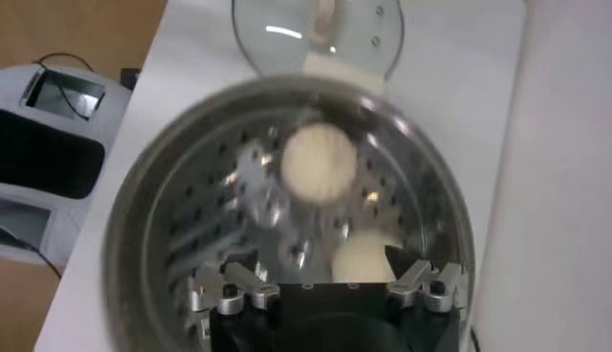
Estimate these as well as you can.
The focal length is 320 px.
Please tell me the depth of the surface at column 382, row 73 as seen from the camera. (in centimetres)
The surface at column 382, row 73 appears at a camera distance of 50.8 centimetres.

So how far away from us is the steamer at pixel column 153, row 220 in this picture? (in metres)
The camera sees the steamer at pixel column 153, row 220 at a depth of 0.296 metres.

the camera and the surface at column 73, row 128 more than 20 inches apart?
Yes.

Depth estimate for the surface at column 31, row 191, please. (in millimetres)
Relative to the camera, the surface at column 31, row 191 sits at a depth of 856 millimetres.

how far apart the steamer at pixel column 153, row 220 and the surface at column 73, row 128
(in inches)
In the real scene, the steamer at pixel column 153, row 220 and the surface at column 73, row 128 are separated by 32.0 inches, point to point.

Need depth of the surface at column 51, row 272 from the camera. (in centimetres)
Along the camera's viewing axis, the surface at column 51, row 272 is 105.1 centimetres out.

